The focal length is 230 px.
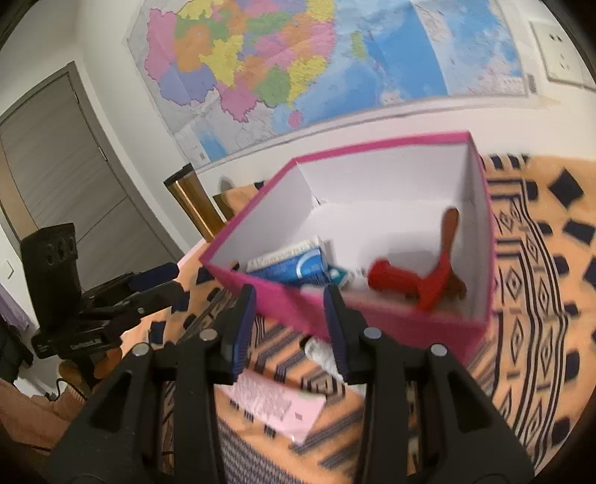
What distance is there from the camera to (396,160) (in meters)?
0.28

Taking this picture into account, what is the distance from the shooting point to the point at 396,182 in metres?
0.30

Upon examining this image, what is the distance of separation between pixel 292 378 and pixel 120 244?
4.587ft

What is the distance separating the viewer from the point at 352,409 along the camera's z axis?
0.492ft

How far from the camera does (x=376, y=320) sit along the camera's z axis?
121 millimetres

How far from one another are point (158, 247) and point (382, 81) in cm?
149.2

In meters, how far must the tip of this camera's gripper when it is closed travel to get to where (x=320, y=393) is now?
0.13

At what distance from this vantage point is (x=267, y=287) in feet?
0.59

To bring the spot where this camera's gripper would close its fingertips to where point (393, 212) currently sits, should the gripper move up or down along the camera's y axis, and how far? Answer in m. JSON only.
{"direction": "up", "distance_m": 0.068}

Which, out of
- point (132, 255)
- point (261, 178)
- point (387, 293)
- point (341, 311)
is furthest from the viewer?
point (132, 255)

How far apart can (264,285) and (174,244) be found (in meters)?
1.45

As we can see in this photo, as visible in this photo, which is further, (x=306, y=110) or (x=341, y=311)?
(x=306, y=110)

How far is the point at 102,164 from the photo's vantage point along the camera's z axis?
1017 millimetres

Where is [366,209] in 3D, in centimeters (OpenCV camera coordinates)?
(12.4, -3.9, 35.2)

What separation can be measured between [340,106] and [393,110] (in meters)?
0.09

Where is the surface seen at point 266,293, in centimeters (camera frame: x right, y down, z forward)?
(-2.0, 5.2, 19.4)

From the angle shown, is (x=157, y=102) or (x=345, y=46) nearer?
(x=345, y=46)

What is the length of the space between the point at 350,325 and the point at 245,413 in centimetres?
19.5

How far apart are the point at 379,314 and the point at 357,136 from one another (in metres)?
0.32

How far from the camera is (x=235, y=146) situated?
0.54m

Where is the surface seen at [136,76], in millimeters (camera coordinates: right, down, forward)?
(-560, -576, 547)

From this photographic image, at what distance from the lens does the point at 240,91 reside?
40.7cm

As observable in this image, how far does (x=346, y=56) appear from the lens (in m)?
0.26

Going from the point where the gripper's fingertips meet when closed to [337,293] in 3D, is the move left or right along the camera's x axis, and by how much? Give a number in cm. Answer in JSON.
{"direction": "right", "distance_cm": 2.2}

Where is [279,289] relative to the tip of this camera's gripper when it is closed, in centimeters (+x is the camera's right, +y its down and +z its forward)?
(-0.8, 0.5, 3.8)

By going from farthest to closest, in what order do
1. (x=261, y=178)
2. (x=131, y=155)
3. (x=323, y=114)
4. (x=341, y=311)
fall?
(x=131, y=155) → (x=261, y=178) → (x=323, y=114) → (x=341, y=311)

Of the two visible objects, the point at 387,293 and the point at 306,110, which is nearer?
the point at 387,293
